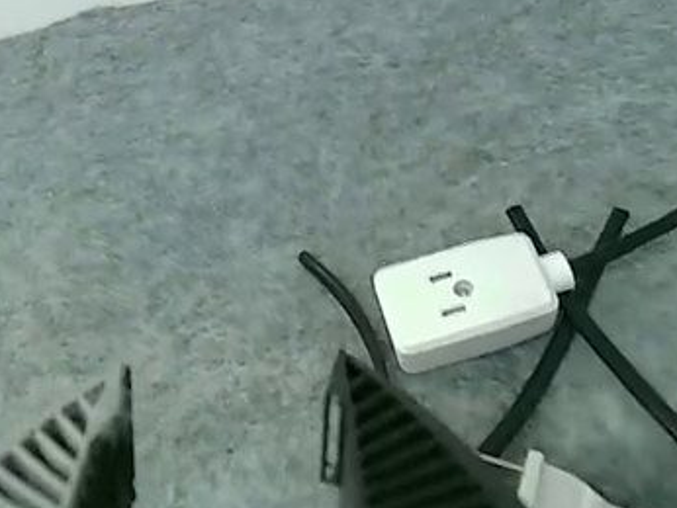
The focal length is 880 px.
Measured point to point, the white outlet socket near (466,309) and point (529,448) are 1.7 inches apart.
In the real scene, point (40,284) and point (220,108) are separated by 4.4 inches, point to point.
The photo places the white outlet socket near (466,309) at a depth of 10.5 inches.
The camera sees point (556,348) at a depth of 10.8 inches.
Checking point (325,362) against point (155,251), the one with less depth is point (325,362).
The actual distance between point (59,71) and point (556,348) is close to 10.9 inches.
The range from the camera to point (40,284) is 12.9 inches.
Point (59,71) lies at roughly 16.6 inches from the camera.
